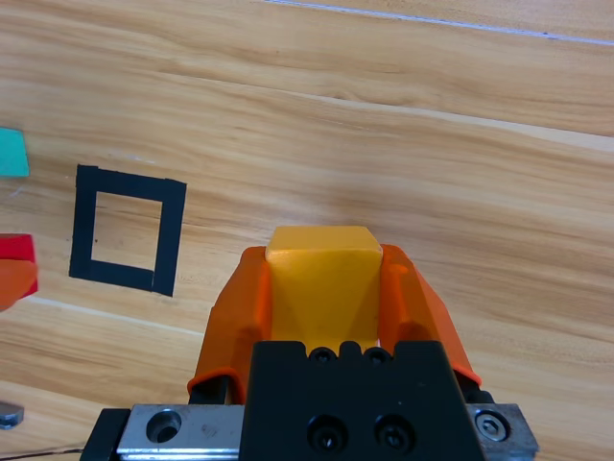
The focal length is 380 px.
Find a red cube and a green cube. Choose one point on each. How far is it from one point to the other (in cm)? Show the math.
Red cube: at (14, 249), depth ≈ 23.8 cm
Green cube: at (12, 152), depth ≈ 32.2 cm
Gap in the image plane ≈ 10.6 cm
Depth gap = 32.2 - 23.8 = 8.4 cm
Total distance = √(gap in the image plane² + depth gap²) = √(10.6² + 8.4²) = 13.5 cm
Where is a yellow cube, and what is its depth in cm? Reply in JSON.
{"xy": [322, 284], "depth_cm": 13.6}
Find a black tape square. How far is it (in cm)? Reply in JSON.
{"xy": [128, 231], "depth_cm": 33.4}
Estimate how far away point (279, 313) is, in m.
0.140
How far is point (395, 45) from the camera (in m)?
0.290
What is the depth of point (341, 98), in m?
0.300
